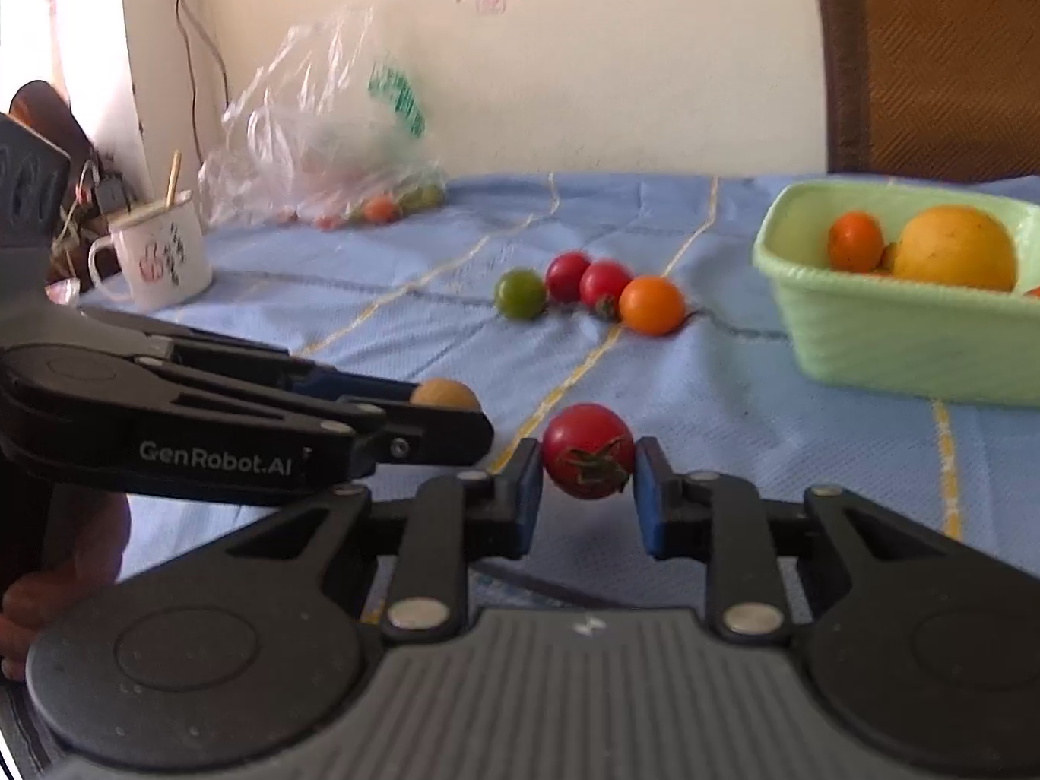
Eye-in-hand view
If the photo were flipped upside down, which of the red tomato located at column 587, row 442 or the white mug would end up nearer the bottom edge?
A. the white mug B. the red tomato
A
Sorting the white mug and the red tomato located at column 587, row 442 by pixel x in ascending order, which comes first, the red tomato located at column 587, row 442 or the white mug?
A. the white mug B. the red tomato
A
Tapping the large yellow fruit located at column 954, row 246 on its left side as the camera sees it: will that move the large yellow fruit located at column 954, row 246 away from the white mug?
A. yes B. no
A
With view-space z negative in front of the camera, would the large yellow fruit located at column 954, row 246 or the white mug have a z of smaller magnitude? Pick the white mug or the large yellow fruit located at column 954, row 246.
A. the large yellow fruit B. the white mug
A
